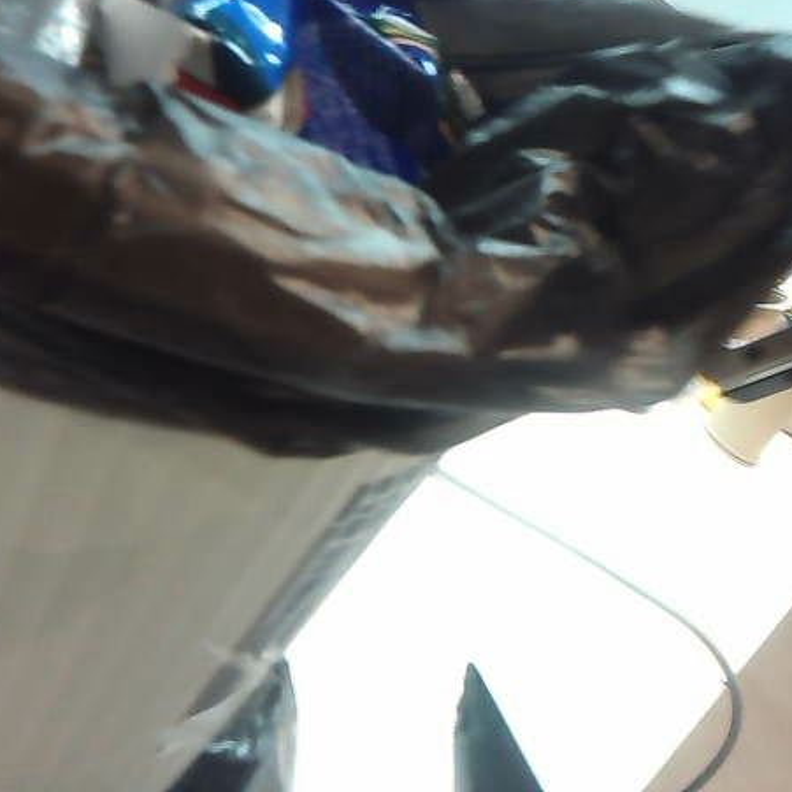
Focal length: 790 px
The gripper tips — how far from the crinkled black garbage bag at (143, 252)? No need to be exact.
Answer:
Around 6 cm to the crinkled black garbage bag at (143, 252).
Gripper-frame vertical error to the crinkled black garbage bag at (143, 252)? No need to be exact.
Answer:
The gripper's vertical error to the crinkled black garbage bag at (143, 252), expressed in its own frame, is 5 cm up.
